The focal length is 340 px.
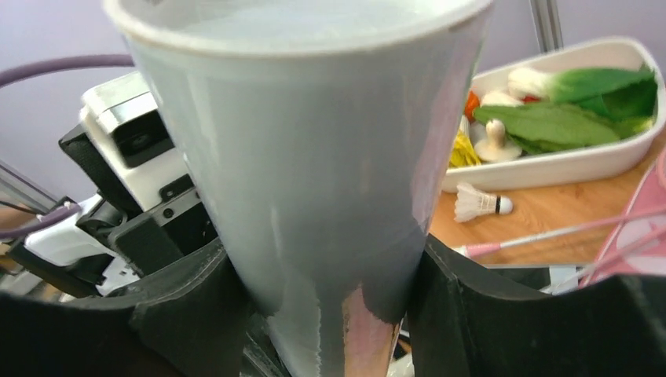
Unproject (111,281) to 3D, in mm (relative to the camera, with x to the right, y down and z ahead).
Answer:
(-295, 129, 453)

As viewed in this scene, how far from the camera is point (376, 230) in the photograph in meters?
0.078

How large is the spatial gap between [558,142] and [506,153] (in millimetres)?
87

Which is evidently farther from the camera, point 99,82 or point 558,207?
point 99,82

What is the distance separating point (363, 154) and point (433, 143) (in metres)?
0.016

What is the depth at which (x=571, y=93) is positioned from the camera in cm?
50.7

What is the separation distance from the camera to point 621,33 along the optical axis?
23.59 inches

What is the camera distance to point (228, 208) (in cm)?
7.6

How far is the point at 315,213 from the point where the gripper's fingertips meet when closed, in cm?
8.0

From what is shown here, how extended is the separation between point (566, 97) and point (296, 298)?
0.586m

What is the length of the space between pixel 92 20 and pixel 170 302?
643 mm

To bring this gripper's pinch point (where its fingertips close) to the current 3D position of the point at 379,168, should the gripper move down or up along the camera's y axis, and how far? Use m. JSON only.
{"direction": "up", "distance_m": 0.021}

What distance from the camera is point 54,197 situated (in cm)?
66.1

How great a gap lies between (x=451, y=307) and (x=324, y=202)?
0.046m

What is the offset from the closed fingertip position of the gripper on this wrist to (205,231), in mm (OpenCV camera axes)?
(-67, 8, 47)

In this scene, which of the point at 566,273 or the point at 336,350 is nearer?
the point at 336,350

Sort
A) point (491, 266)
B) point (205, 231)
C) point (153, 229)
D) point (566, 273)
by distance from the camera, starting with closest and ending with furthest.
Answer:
point (153, 229)
point (205, 231)
point (566, 273)
point (491, 266)

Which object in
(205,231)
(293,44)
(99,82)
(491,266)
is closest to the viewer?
(293,44)

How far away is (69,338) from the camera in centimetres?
4.8

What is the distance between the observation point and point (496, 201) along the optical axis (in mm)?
524

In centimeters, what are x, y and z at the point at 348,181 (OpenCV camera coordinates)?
(0.4, -0.1, 6.5)

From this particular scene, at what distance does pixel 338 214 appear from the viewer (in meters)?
0.071

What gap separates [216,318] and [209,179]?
49mm

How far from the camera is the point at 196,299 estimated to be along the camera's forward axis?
8.4 centimetres

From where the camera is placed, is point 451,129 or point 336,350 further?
point 336,350

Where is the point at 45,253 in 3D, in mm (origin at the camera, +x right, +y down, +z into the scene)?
(-345, 81, 404)

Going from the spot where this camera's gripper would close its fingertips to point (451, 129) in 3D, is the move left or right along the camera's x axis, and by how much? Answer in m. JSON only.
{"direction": "right", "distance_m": 0.031}
